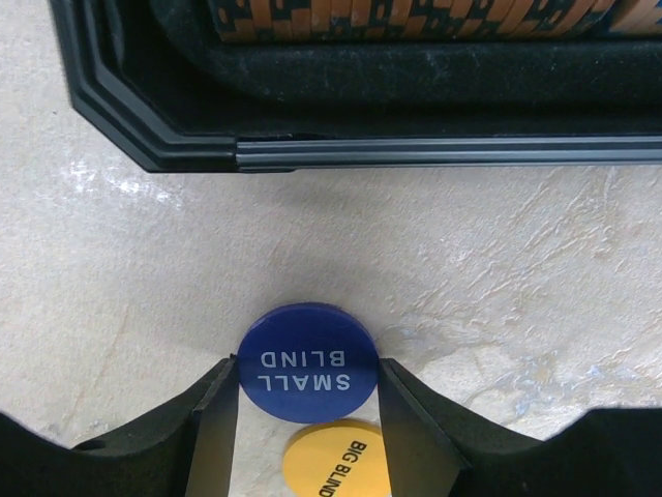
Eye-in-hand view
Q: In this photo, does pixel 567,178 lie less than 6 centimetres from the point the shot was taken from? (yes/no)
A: No.
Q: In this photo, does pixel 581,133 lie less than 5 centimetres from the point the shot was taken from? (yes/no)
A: No.
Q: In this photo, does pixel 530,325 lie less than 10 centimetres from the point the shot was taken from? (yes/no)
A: No.
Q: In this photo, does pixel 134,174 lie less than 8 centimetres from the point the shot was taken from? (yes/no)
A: No.
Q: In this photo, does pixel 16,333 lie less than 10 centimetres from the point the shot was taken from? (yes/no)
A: No.
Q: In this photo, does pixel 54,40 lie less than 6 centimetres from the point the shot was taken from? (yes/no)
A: No.
